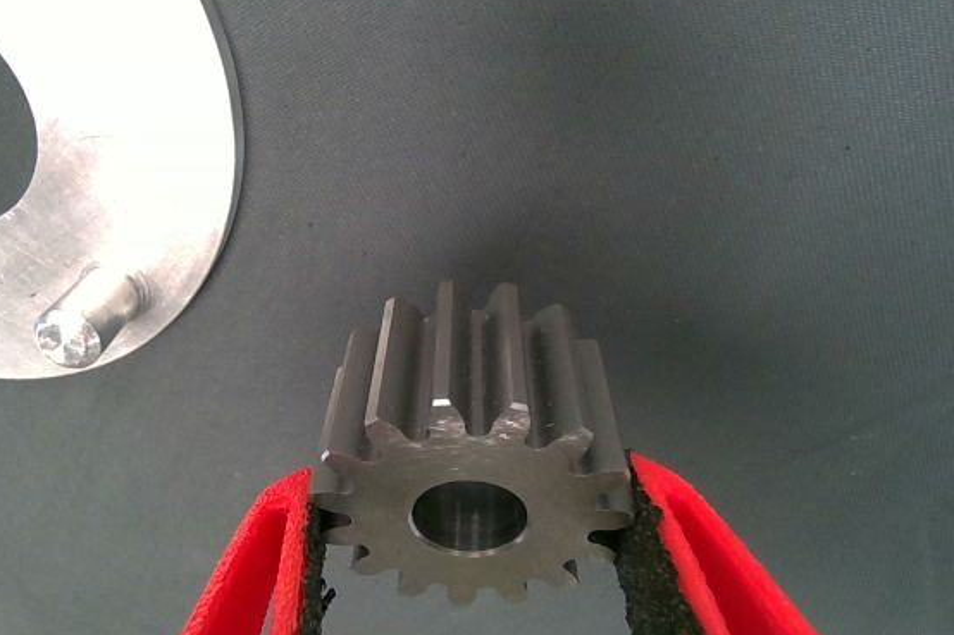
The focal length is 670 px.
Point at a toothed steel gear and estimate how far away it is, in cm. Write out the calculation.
Pixel: (474, 472)
Edge pixels: (322, 442), (619, 442)
Size in pixels = 619 - 322 = 297 px
Real size ~ 3.7 cm
Depth = focal length * real size / size in pixels = 670 * 3.7 / 297 = 8.3 cm
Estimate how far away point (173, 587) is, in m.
0.221
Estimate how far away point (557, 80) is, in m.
0.139
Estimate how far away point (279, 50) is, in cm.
13.9
